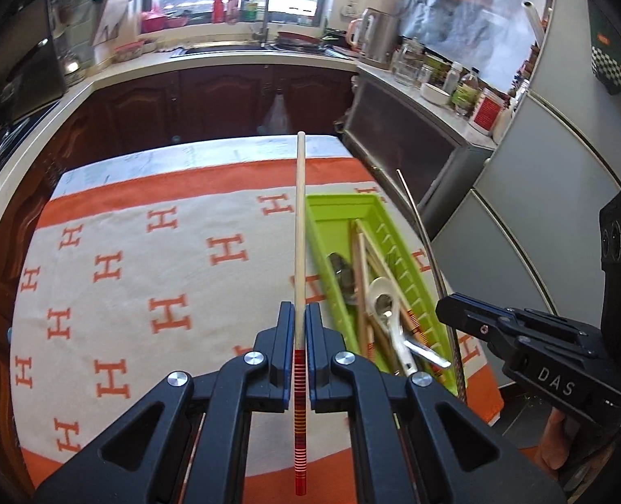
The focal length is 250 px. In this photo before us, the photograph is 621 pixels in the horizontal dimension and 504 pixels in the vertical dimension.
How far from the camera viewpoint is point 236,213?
1.133 feet

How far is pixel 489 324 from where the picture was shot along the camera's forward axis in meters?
0.134

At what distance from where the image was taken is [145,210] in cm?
31.5

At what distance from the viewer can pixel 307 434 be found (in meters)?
0.198

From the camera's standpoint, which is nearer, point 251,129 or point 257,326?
point 257,326

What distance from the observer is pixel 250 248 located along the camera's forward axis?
314 mm

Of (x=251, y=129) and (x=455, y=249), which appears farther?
(x=251, y=129)

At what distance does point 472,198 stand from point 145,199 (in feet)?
2.492

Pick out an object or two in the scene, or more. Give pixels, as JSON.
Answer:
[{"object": "wooden chopstick", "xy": [300, 230]}]

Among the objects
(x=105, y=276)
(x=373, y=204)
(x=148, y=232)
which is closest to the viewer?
(x=105, y=276)

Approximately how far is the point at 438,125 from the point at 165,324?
78.5 cm

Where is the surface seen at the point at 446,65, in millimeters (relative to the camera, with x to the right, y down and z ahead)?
(561, -743, 684)

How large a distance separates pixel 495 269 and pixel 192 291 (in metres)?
0.690

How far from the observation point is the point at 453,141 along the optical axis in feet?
1.873

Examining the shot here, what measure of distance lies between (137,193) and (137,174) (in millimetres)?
64

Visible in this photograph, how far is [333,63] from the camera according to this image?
0.798 metres

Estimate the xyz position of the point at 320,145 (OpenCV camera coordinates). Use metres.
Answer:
(0.022, -0.231, 0.510)

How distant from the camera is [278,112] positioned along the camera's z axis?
0.894 metres
